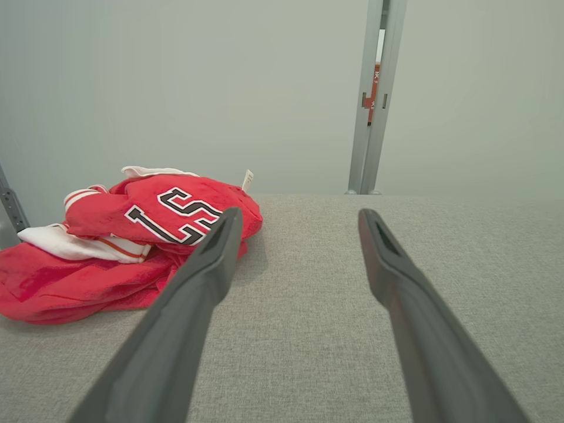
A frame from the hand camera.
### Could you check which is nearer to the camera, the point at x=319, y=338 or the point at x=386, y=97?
the point at x=319, y=338

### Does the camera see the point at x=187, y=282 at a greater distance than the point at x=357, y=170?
no

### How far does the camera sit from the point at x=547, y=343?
0.228 m

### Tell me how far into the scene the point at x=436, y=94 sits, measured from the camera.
0.665 m

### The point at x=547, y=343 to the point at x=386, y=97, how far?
0.594 m

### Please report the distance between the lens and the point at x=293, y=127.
0.713 m

